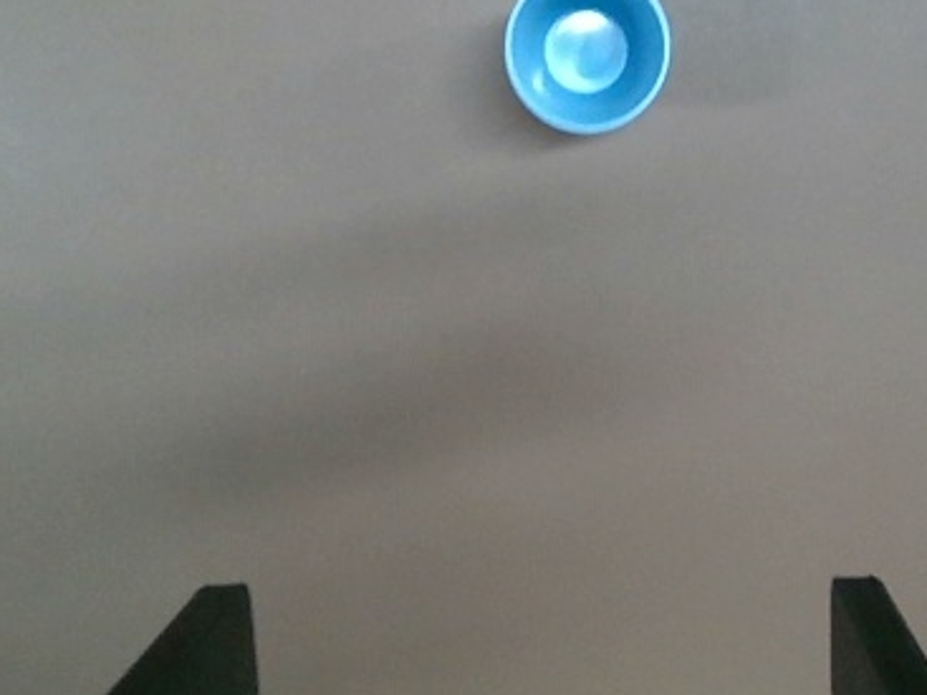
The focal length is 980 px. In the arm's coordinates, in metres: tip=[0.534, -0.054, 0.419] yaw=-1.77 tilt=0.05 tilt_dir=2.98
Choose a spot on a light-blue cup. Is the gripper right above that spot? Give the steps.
Light-blue cup: at (589, 29)
Going straight down, the gripper lands at: (583, 216)
Offset right in the image: about 0.006 m
Offset up in the image: about 0.108 m
Image right, in the arm's axes = (cos(yaw), sin(yaw)) = (cos(-1.77), sin(-1.77)) = (-0.198, -0.980)
Image up, in the arm's axes = (-sin(yaw), cos(yaw)) = (0.980, -0.198)
Move = offset right * image right + offset up * image up = 0.006 * (-0.198, -0.980) + 0.108 * (0.980, -0.198) = (0.105, -0.027) m
New position = tip + move = (0.534, -0.054) + (0.105, -0.027) = (0.639, -0.081) m
Distance to move = sqrt(0.105^2 + (-0.027)^2) = 0.108 m
Lined up (within 0.02 m)? 0.108 >= 0.02, so no
